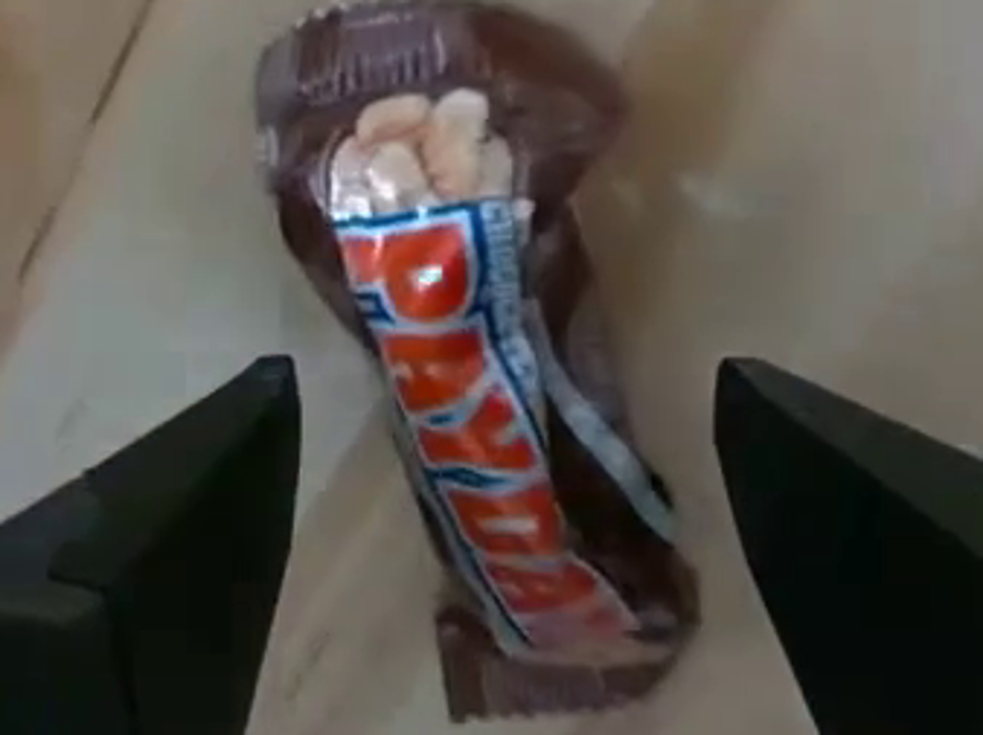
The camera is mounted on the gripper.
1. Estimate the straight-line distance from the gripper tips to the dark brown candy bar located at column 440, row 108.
37 mm.
